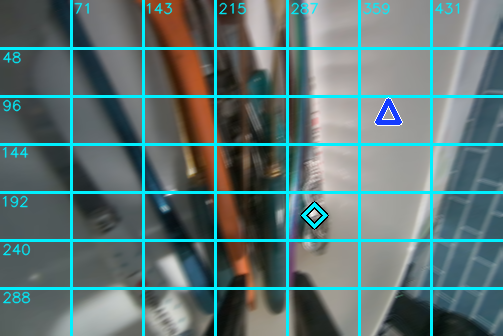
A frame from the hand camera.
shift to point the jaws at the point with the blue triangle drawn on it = Right: 0.06 meters, up: 0.05 meters.
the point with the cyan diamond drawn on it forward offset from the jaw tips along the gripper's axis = 0.04 meters.
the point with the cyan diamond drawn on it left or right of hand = Right.
